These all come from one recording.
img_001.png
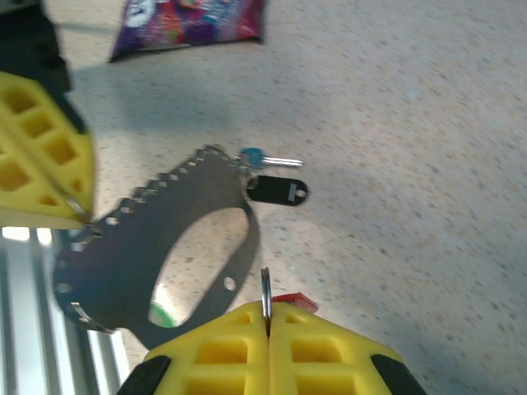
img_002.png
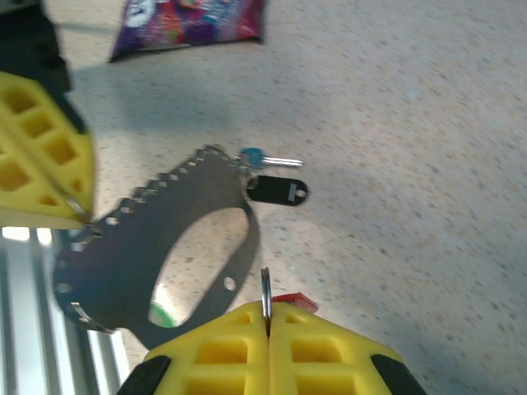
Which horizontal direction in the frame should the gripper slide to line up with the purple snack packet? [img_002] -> Left
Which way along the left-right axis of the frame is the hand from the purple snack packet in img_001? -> Right
